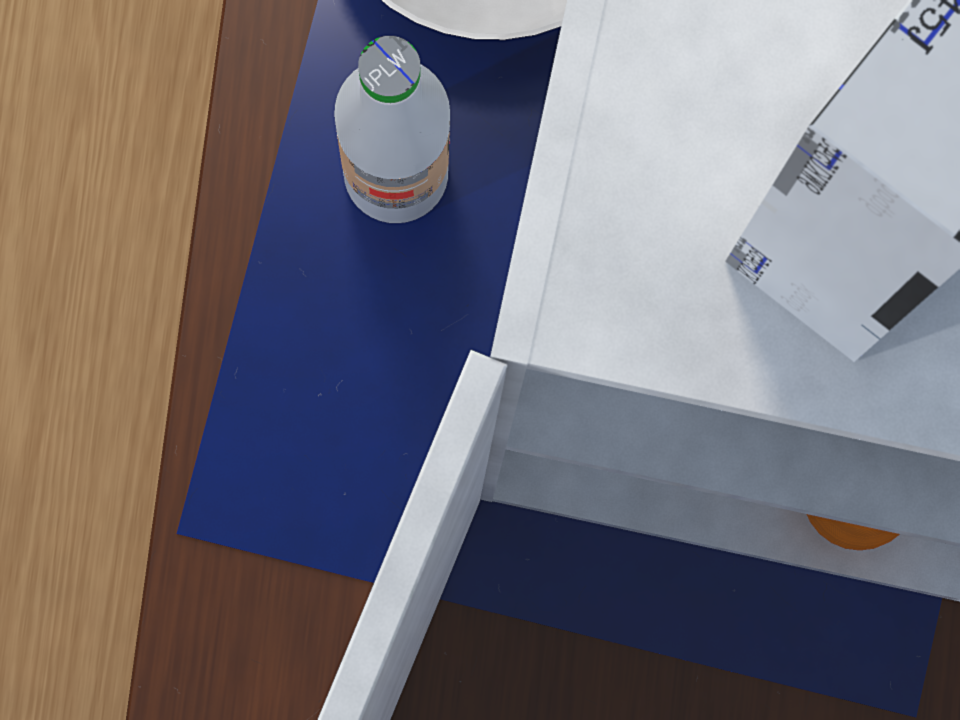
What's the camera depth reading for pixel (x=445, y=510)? roughly 89 cm
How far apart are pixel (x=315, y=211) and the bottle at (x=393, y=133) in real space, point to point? roughly 18 cm
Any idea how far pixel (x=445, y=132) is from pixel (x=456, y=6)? roughly 16 cm
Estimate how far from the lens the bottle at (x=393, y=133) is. roughly 127 cm
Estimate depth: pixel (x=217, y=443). roughly 142 cm
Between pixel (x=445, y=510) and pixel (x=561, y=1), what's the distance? roughly 61 cm
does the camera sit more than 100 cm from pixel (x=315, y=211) yes
